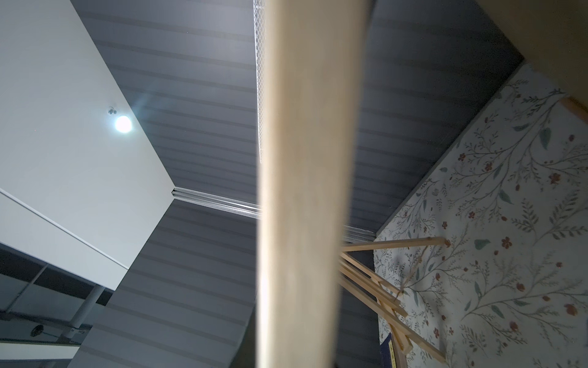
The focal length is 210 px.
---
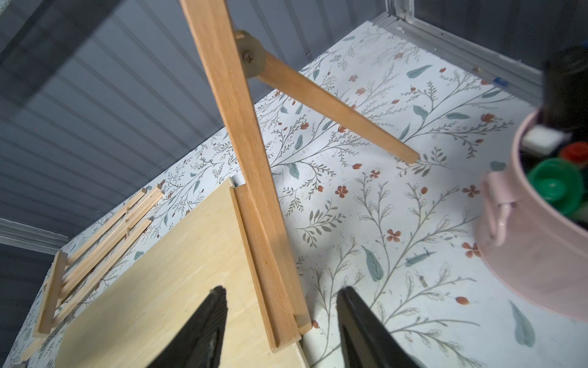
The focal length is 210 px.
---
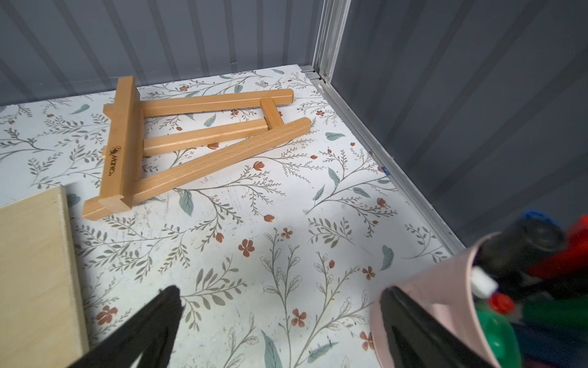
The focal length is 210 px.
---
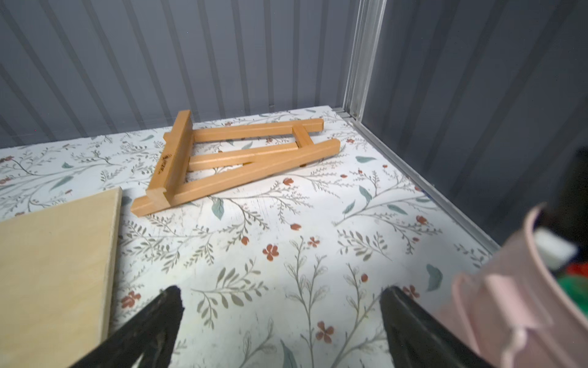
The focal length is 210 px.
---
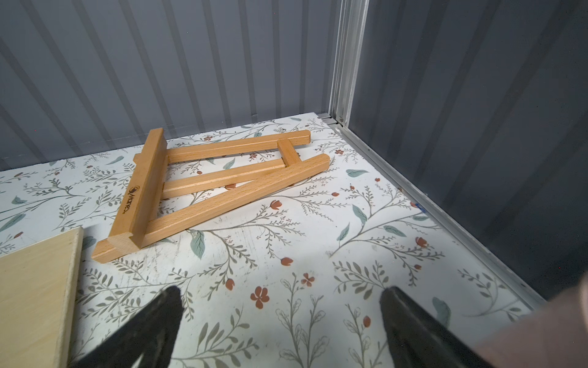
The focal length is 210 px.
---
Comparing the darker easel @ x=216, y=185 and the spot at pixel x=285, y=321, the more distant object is the darker easel @ x=216, y=185.
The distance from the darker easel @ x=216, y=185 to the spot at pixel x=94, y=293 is 0.16m.
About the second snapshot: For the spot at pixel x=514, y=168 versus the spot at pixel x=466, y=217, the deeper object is the spot at pixel x=466, y=217.
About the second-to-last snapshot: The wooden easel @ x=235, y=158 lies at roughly 0.32m from the camera.
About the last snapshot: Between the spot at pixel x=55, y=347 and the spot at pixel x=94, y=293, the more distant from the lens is the spot at pixel x=94, y=293.
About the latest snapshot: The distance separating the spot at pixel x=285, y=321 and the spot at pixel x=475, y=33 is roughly 0.34m.
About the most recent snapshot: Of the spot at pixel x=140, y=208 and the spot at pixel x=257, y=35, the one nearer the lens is the spot at pixel x=140, y=208.
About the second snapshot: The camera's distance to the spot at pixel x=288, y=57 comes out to 0.46m.
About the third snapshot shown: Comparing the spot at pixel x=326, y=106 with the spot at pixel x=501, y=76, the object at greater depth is the spot at pixel x=326, y=106.
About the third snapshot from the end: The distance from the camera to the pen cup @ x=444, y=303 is 0.11m.
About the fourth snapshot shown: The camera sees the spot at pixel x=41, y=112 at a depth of 0.38m.
